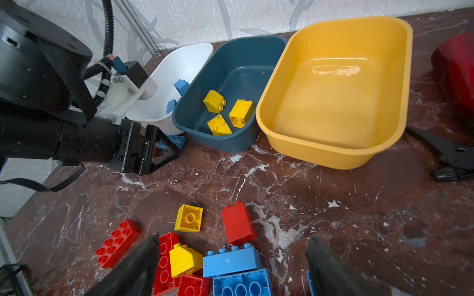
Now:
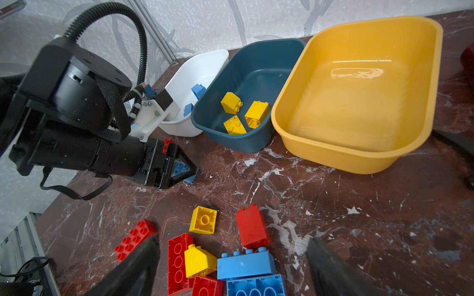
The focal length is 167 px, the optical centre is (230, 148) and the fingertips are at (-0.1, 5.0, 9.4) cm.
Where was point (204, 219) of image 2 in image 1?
[190, 217]
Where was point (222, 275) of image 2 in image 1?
[208, 273]
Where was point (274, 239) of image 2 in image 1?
[259, 234]
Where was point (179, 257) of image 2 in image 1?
[164, 256]
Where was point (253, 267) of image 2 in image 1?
[238, 263]
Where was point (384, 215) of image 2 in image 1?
[361, 207]
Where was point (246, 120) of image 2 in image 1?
[231, 119]
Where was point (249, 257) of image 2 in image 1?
[235, 253]
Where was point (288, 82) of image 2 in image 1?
[271, 79]
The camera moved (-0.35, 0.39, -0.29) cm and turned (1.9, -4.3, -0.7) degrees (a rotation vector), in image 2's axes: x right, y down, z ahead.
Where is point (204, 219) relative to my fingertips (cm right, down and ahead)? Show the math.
Same point in image 1: (190, 217)
Lens distortion: small
Without the rotation = (190, 217) rotated by (-1.9, 4.3, 0.7) degrees = (202, 222)
Disparity in y = 222 - 219 = 3 px, too small to triangulate
Estimated depth: about 25.6 cm
Right of the camera: about -4.0 cm
Down from the camera: about 10.0 cm
From the fingertips = (right, down, depth) - fingertips = (-4.0, 10.0, 25.6) - (-0.1, 5.0, 9.4) = (-3.9, 5.0, 16.2) cm
Between the fingers? no
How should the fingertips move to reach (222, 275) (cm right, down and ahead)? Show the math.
Same point in image 1: (208, 273)
Lens distortion: small
Without the rotation = (208, 273) rotated by (-1.9, 4.3, 0.7) degrees = (219, 281)
Disparity in y = 281 - 275 = 6 px, too small to triangulate
Estimated depth: about 19.2 cm
Right of the camera: about -1.0 cm
Down from the camera: about 13.7 cm
From the fingertips = (right, down, depth) - fingertips = (-1.0, 13.7, 19.2) - (-0.1, 5.0, 9.4) = (-0.9, 8.7, 9.8) cm
Between the fingers? no
